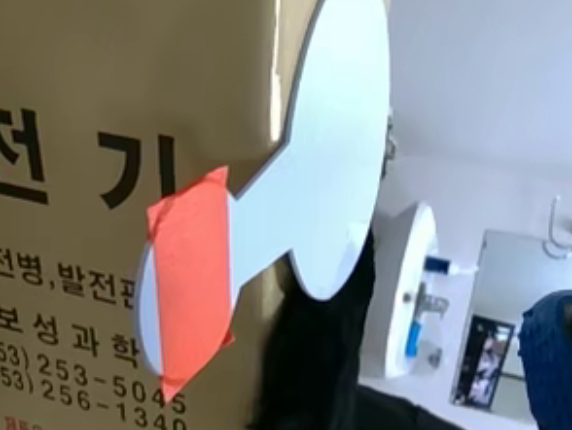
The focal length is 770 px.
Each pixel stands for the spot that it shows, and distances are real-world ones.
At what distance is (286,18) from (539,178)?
8.541 feet

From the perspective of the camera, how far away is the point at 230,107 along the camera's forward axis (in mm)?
128

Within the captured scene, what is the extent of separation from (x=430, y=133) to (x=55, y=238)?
2.435 m

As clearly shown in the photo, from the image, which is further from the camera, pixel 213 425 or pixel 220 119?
pixel 213 425

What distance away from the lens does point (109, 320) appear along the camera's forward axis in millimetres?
162

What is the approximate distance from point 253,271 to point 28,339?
0.230 feet

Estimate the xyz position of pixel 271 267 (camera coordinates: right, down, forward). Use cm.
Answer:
(-0.3, 1.0, 14.8)

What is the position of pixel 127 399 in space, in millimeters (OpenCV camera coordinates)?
(-37, 43, 172)

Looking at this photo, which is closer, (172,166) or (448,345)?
(172,166)

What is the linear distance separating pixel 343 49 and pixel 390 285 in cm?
213.5

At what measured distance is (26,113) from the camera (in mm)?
142

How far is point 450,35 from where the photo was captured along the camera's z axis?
77.13 inches

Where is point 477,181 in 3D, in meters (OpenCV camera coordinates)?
(0.659, -0.110, 2.653)

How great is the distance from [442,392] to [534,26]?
4.089ft

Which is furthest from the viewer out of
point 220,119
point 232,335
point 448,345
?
point 448,345

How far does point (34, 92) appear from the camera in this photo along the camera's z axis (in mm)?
139

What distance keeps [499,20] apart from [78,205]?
5.998 ft

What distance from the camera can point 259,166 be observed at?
13.2 cm

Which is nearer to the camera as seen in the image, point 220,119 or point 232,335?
point 220,119

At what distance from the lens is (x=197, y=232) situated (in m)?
0.109

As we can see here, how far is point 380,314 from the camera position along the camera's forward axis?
2.250 m

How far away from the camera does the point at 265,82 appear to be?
4.92 inches

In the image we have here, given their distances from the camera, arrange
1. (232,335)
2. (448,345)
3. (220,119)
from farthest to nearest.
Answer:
(448,345) > (232,335) > (220,119)
